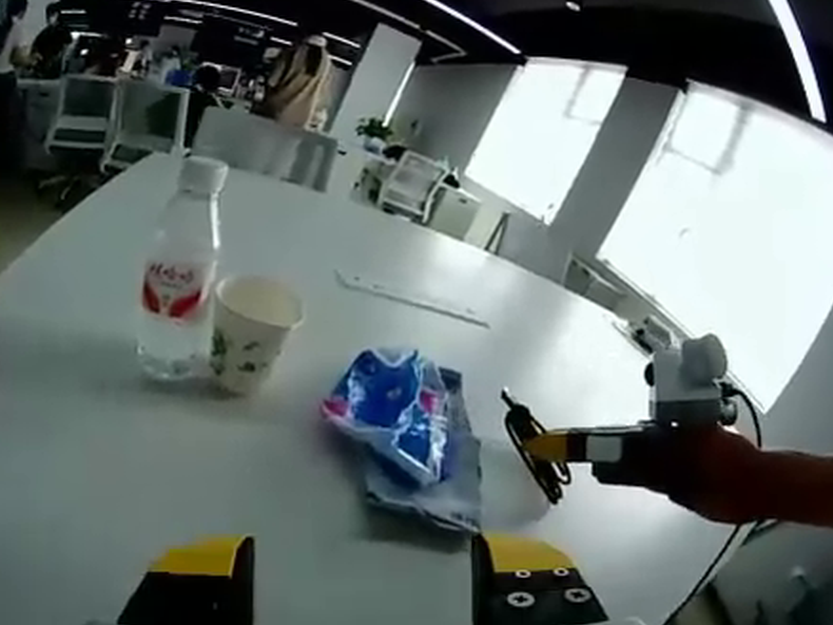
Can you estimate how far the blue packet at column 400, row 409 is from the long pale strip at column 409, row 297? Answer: The real-world distance between the long pale strip at column 409, row 297 and the blue packet at column 400, row 409 is approximately 35.2 cm.
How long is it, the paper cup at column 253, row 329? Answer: The longest measurement of the paper cup at column 253, row 329 is around 10.0 cm.
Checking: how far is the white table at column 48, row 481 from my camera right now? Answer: The camera sees the white table at column 48, row 481 at a depth of 18.6 cm.
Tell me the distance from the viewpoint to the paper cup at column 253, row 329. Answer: Looking through the camera, the paper cup at column 253, row 329 is about 28.0 cm away.
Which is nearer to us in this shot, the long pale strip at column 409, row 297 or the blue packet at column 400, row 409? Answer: Out of the long pale strip at column 409, row 297 and the blue packet at column 400, row 409, closest to the camera is the blue packet.
